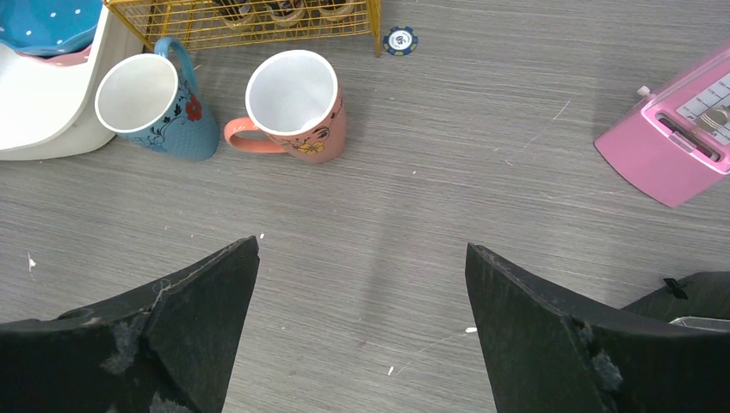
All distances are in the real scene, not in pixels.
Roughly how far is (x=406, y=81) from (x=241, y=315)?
35.0 cm

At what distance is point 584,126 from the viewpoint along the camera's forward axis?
377 millimetres

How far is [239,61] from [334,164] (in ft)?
0.618

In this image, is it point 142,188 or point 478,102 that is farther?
point 142,188

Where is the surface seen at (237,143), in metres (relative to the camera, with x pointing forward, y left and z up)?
(0.359, 0.126, 0.062)

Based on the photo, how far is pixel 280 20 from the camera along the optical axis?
0.400 meters

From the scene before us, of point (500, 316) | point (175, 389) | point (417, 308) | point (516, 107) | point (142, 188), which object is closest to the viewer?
point (175, 389)

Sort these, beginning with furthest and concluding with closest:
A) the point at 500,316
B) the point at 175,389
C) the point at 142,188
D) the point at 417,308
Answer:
the point at 142,188 → the point at 417,308 → the point at 500,316 → the point at 175,389

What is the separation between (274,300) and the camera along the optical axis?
374mm

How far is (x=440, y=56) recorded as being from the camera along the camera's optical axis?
0.421m

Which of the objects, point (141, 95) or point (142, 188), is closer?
point (141, 95)

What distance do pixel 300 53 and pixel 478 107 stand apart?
0.195m

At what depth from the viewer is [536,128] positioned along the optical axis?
1.259 ft

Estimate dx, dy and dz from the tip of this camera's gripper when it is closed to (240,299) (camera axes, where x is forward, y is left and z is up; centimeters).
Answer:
(-1.9, 4.1, -1.6)

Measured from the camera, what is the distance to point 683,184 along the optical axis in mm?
316

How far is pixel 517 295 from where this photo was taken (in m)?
0.098

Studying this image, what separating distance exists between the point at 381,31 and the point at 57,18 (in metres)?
0.419

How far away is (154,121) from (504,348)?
0.333 m

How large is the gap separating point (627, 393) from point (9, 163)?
0.641 meters

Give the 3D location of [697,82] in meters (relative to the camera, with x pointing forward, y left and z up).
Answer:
(0.269, -0.242, 0.092)

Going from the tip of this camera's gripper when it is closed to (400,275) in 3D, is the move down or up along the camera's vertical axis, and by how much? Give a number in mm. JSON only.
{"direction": "down", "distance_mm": 50}

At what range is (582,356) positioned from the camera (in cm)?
6.9

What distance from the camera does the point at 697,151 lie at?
291 mm

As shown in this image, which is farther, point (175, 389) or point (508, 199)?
point (508, 199)

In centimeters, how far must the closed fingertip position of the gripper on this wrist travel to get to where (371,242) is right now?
22.7

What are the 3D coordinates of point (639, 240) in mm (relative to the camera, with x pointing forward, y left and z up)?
(342, -253, -30)

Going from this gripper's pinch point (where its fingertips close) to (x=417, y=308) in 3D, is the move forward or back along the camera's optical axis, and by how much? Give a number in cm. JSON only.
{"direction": "forward", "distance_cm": 20.4}
